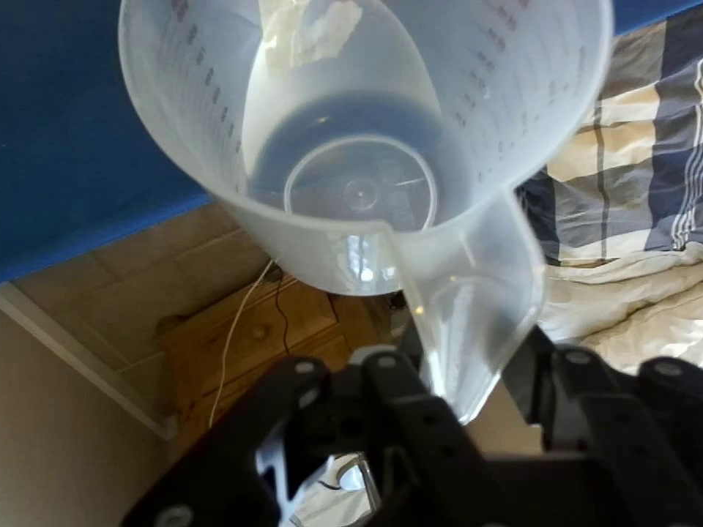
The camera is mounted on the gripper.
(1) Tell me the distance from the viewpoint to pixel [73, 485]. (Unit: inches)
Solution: 54.8 inches
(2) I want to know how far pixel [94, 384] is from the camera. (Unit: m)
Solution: 1.661 meters
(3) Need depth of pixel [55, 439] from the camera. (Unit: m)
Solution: 1.404 meters
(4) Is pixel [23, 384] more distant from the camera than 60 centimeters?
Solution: Yes
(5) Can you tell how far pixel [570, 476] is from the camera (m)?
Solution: 0.092 meters
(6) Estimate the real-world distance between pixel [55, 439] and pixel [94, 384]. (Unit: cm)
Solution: 27.2 centimeters
